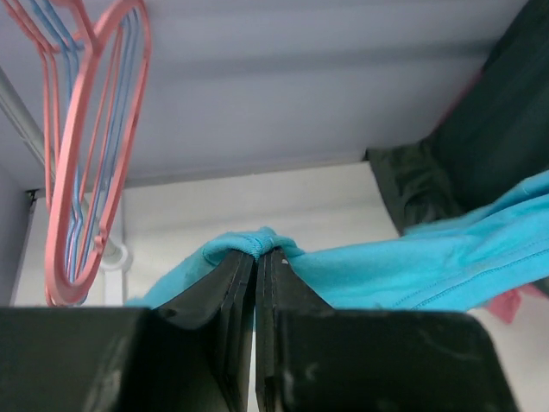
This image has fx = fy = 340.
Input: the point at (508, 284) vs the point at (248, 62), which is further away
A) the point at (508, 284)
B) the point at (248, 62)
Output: B)
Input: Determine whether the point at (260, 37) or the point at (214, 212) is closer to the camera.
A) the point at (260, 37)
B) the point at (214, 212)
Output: A)
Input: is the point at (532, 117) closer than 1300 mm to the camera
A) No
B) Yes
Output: B)
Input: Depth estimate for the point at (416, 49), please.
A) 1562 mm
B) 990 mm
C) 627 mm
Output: C)
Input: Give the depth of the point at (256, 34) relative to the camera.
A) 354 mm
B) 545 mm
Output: B)
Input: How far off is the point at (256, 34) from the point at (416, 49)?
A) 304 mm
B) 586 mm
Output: A)
